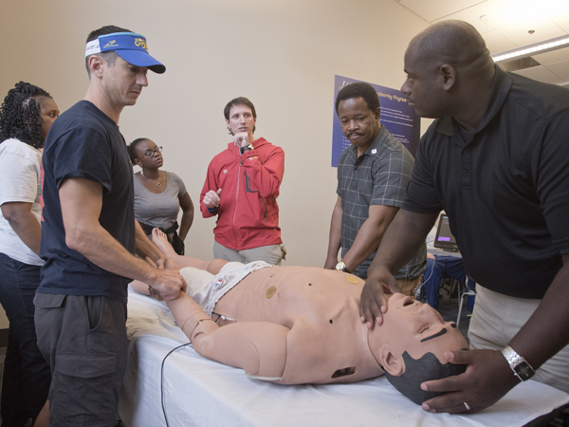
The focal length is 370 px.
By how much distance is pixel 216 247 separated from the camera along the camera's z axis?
2.77 meters

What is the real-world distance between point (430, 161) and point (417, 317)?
56 centimetres

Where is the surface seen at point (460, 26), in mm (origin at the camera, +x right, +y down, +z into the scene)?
(524, -558, 1109)

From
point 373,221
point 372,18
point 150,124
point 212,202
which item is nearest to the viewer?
point 373,221

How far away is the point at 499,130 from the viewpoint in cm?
112

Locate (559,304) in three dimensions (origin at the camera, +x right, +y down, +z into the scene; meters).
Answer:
(0.65, 0.21, 0.88)

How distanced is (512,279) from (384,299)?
0.42 metres

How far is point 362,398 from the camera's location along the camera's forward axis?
1.15m

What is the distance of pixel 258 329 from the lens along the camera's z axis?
1.24 m

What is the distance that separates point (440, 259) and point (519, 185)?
3.51 m

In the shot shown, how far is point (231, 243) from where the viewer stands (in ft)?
8.71

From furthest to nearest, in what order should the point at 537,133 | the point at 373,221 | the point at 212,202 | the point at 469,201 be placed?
the point at 212,202
the point at 373,221
the point at 469,201
the point at 537,133

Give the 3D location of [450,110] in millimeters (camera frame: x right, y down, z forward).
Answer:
(528, -326, 1180)

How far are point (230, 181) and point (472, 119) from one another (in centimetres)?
183

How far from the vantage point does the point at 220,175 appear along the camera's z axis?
278 cm

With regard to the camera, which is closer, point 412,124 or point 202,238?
point 202,238

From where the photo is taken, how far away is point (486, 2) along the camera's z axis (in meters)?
5.09

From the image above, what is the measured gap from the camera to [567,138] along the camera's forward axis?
0.93 m

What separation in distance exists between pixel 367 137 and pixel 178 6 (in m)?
2.56

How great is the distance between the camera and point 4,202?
1.71 metres

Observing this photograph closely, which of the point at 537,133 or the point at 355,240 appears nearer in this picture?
the point at 537,133

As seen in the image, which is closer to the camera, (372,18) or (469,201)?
(469,201)

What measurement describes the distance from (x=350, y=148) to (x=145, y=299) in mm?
1502
